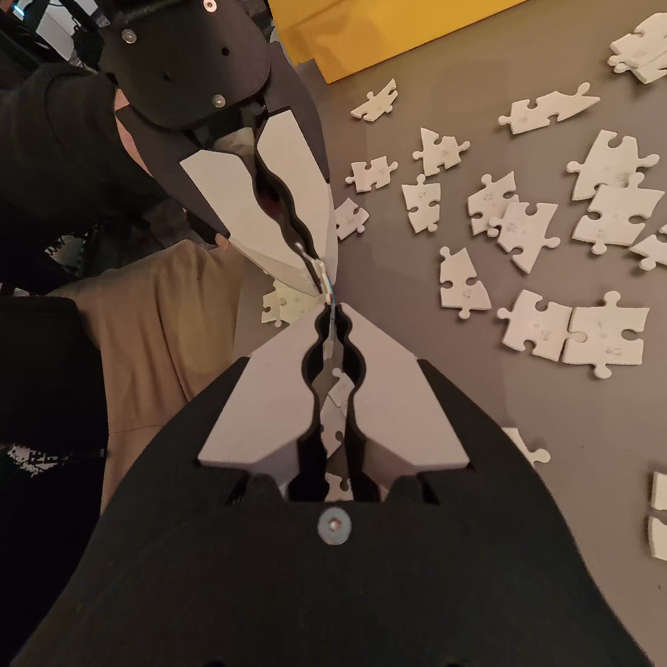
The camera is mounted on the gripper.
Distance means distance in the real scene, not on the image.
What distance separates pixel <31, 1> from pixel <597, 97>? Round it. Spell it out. Two hundred seventy-nine centimetres
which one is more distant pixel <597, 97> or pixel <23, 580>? Pixel <23, 580>
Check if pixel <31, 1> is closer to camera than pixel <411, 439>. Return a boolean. False
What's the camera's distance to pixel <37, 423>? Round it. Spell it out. Twenty-two centimetres
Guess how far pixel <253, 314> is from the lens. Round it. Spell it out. Twenty-three centimetres
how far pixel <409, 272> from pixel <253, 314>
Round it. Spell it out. Thirteen centimetres
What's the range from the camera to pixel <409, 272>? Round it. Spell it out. Eighteen centimetres
